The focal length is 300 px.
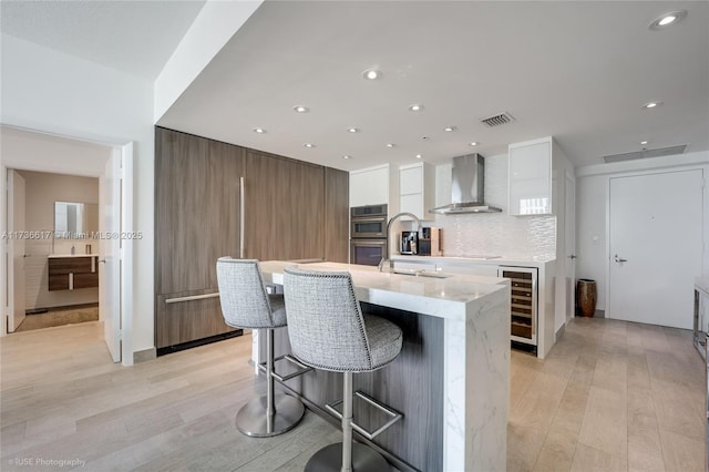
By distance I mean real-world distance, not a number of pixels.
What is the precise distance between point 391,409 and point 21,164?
16.2 ft

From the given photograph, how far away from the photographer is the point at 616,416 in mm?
2043

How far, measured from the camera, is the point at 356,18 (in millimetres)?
1489

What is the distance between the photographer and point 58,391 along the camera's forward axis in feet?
7.64

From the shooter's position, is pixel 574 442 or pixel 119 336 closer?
pixel 574 442

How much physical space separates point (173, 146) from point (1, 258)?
8.25ft

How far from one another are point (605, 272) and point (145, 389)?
19.5ft

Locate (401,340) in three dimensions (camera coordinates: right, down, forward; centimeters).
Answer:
(22, 49, 140)

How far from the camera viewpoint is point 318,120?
2820mm

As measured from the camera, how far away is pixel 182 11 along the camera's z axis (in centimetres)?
203

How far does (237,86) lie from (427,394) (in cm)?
234

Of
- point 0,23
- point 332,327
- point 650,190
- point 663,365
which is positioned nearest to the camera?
point 332,327

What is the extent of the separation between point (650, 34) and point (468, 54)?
3.04ft

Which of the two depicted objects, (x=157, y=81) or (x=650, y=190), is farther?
(x=650, y=190)

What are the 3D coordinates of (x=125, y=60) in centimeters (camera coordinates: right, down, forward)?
(-199, -153, 260)

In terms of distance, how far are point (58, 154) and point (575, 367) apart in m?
6.33

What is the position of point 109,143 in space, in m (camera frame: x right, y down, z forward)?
(-2.29, -0.86, 2.79)

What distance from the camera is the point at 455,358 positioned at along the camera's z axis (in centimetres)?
121

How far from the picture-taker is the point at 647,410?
2.11m

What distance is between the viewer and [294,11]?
144cm

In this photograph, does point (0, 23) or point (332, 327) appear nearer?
point (332, 327)

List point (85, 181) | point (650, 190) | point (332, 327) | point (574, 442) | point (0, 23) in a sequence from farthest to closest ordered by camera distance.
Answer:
point (85, 181) → point (650, 190) → point (0, 23) → point (574, 442) → point (332, 327)

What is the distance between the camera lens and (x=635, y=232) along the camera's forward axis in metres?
4.34
